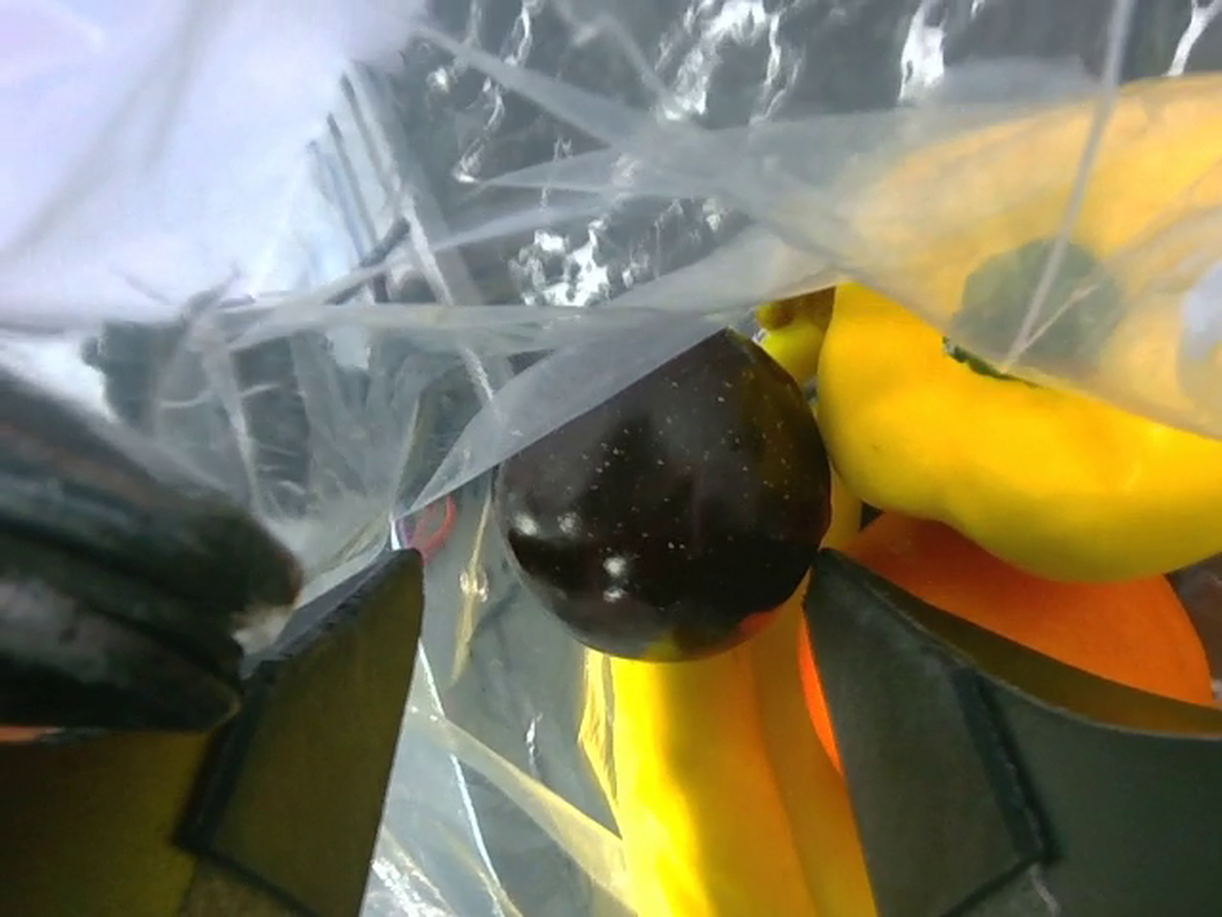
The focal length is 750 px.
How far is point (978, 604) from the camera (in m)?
0.13
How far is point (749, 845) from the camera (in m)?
0.14
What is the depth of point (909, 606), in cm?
10.8
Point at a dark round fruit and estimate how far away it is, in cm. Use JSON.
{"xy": [663, 520], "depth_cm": 11.7}
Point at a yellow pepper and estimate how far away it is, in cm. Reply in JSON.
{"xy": [1089, 491], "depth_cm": 10.4}
